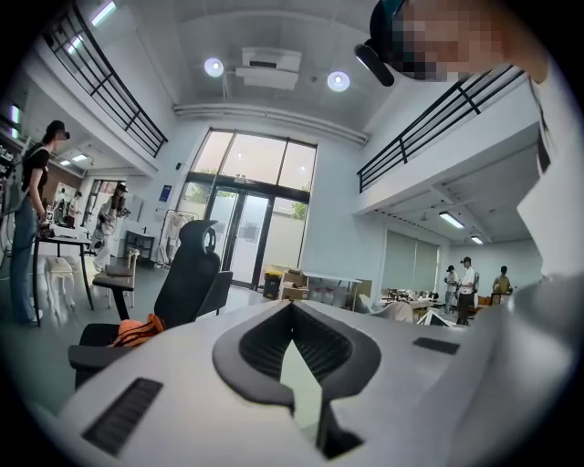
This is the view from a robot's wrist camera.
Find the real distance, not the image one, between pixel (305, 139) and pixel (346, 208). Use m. 2.45 m
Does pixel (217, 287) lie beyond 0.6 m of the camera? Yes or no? yes
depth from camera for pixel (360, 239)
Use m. 3.44 m
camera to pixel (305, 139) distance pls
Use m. 3.71 m
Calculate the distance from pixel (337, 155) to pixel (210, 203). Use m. 3.80 m
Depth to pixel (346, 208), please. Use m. 3.48 m
